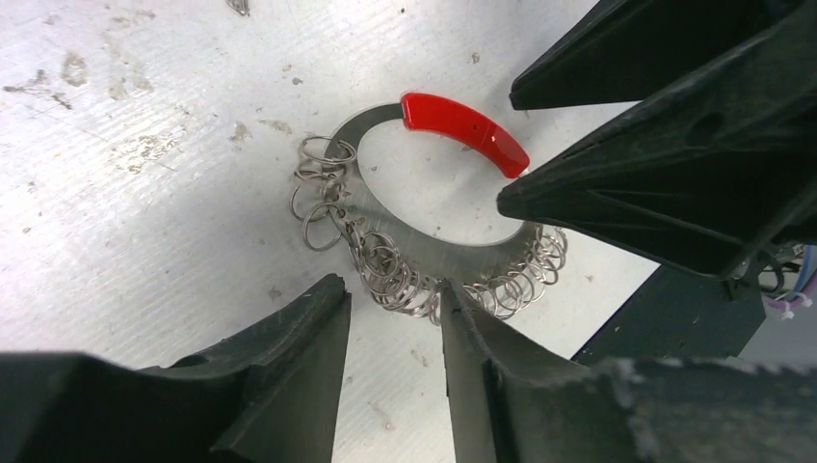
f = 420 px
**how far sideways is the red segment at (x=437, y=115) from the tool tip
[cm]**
2cm to the right

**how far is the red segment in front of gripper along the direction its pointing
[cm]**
9cm

